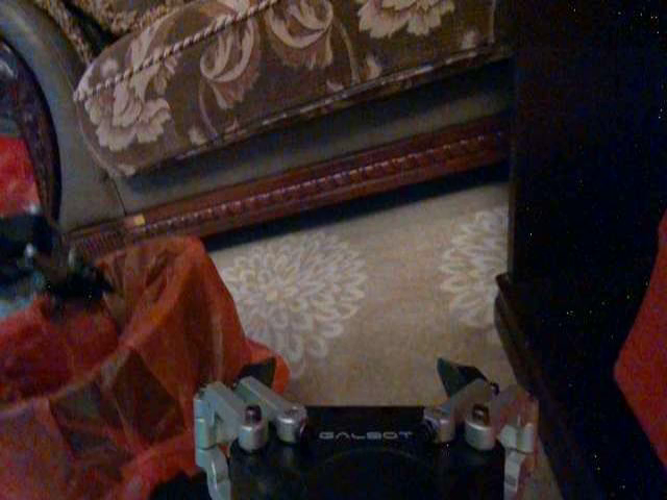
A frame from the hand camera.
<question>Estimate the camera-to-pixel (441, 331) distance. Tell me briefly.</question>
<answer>In this image, the depth of pixel (441, 331) is roughly 59.3 cm.</answer>
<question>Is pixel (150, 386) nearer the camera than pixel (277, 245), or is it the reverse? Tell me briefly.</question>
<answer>Pixel (150, 386) and pixel (277, 245) differ in depth, and the closer of them is pixel (150, 386).</answer>
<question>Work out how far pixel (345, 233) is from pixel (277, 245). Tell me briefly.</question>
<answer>The direct distance between pixel (345, 233) and pixel (277, 245) works out to 19.8 cm.</answer>
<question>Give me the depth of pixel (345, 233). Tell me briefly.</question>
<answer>From the lens, pixel (345, 233) is about 90.9 cm away.</answer>
